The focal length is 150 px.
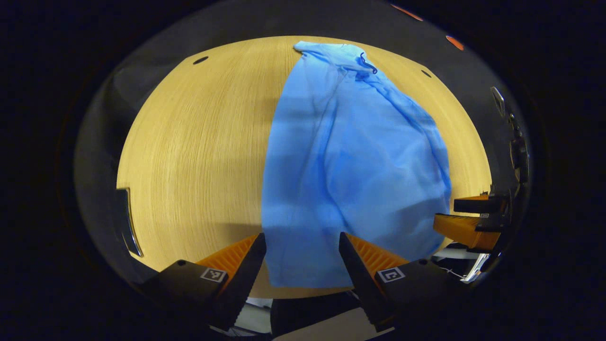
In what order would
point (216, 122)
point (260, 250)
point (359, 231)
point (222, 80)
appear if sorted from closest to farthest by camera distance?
point (260, 250) < point (359, 231) < point (216, 122) < point (222, 80)

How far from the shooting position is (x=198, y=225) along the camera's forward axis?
0.147 metres

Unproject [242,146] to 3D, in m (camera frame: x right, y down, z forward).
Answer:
(-0.078, -0.041, 0.180)

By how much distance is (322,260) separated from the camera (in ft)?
0.494

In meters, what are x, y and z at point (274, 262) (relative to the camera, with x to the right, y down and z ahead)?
(-0.033, 0.118, 0.148)

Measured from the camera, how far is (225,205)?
15.8cm

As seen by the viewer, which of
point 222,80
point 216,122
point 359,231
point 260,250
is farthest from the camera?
point 222,80

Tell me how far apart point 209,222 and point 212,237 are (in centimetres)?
2.2

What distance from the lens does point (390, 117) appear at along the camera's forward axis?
208mm

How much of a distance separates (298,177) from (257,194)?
5.3 centimetres

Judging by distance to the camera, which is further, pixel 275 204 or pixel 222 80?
pixel 222 80

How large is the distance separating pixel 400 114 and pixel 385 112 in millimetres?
38

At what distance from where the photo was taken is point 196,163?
0.169 metres

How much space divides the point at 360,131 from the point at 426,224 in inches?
7.46

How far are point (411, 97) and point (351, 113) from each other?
0.210 m

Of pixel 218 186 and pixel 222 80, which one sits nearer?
pixel 218 186

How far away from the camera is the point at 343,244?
133 millimetres

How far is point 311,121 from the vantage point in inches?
7.73

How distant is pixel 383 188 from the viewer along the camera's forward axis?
0.557 feet

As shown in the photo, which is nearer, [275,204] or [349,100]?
[275,204]

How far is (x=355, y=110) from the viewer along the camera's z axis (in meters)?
0.208

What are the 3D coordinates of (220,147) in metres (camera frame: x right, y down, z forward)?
(-0.109, -0.041, 0.177)
